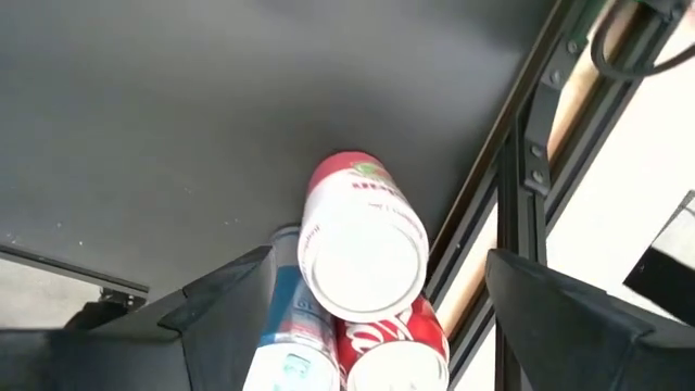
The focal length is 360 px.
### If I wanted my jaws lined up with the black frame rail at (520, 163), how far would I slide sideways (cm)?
10.5 centimetres to the right

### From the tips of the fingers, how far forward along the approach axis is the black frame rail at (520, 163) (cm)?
about 13.6 centimetres

